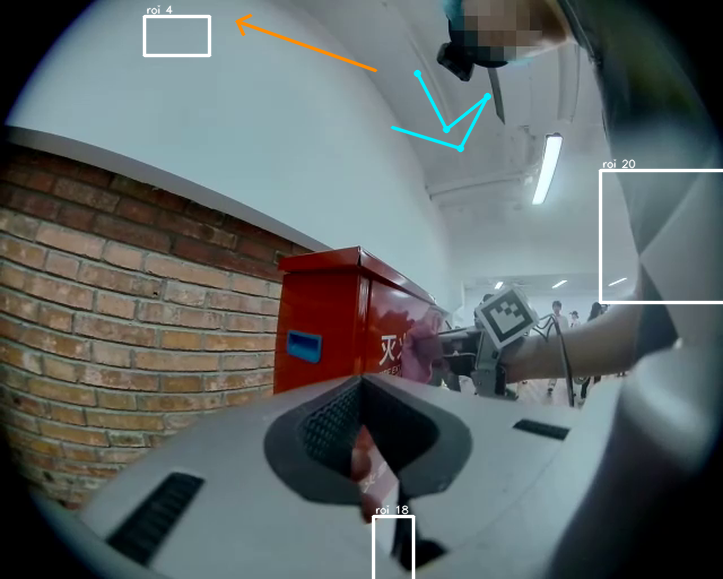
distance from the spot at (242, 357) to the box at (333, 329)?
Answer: 42.6 cm.
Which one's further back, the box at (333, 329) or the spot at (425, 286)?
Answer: The spot at (425, 286).
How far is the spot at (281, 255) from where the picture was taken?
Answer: 56.3 cm.
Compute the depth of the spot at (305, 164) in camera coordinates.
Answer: 47.4 cm.
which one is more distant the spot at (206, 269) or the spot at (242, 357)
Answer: The spot at (242, 357).
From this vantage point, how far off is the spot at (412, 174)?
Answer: 147.4 cm.
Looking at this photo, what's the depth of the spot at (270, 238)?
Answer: 52.6 cm.
